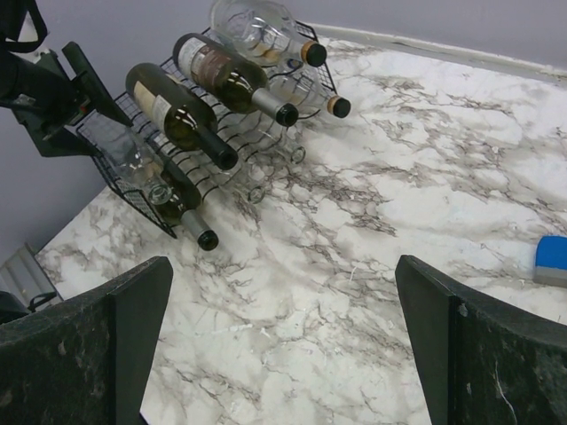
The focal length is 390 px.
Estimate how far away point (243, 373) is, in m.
0.47
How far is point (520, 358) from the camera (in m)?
0.07
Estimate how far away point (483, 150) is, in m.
0.53
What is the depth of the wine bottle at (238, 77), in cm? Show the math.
Real size ≈ 6.8 cm
Edges: (221, 101), (251, 62)
Size in the image = √((251 − 221)² + (101 − 62)²) = 49 px
Depth = focal length × real size ÷ size in the image = 390 × 6.8 ÷ 49 = 54.1 cm
